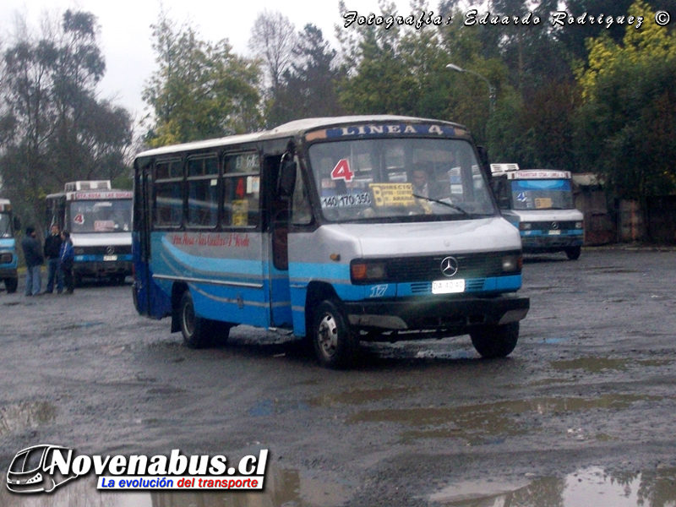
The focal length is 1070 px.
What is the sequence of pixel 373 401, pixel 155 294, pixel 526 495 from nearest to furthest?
pixel 526 495, pixel 373 401, pixel 155 294

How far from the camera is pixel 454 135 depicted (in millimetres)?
11688

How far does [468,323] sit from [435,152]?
6.43 ft

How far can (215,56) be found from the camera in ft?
167

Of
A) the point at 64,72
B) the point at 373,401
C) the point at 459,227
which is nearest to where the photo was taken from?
the point at 373,401

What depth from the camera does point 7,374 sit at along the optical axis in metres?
12.0

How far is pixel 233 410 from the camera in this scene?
898 centimetres

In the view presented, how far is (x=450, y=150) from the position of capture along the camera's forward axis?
455 inches

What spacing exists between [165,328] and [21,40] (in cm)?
4760

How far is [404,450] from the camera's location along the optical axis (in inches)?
279

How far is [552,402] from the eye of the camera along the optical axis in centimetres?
853

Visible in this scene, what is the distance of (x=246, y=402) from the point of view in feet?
30.7

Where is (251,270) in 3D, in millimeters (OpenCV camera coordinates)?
(-977, 195, 12086)

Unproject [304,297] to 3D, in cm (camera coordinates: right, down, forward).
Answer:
(-35, 45, 1114)

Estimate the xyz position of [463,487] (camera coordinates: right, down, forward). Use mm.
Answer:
(708, 1323, 6047)

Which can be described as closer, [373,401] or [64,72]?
[373,401]

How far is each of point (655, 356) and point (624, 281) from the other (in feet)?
34.8

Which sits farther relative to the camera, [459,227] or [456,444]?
[459,227]

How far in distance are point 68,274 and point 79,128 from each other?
3694 centimetres

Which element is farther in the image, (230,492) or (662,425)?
(662,425)

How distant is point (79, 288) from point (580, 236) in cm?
1470

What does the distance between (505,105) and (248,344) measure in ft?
124

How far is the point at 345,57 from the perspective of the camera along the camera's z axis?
61875 mm
